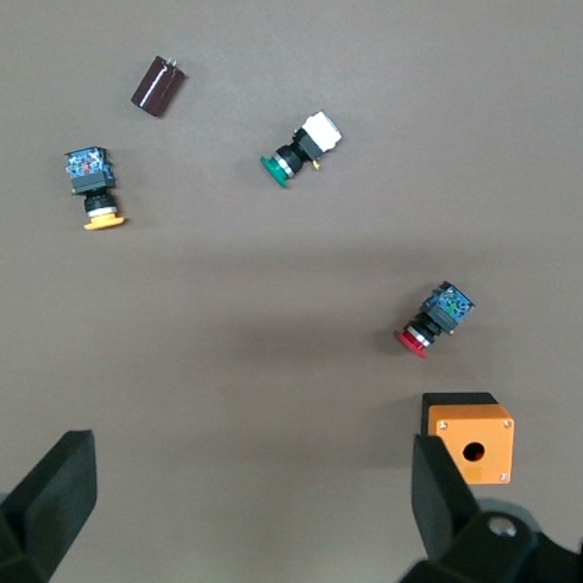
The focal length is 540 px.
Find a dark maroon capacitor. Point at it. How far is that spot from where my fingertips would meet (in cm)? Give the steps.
Where the fingertips would meet: at (258, 446), depth ≈ 16.4 cm
Dark maroon capacitor: at (155, 92), depth ≈ 51.7 cm
Forward = object depth - fingertip depth = 51.7 - 16.4 = 35.3 cm
Right of the fingertips ≈ -12.2 cm
Down from the fingertips ≈ -21.0 cm
Distance = sqrt(forward^2 + right^2 + down^2) = sqrt(35.3^2 + (-12.2)^2 + (-21.0)^2) = 42.8 cm
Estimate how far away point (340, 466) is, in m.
0.609
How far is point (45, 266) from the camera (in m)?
0.569
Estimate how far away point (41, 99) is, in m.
0.539
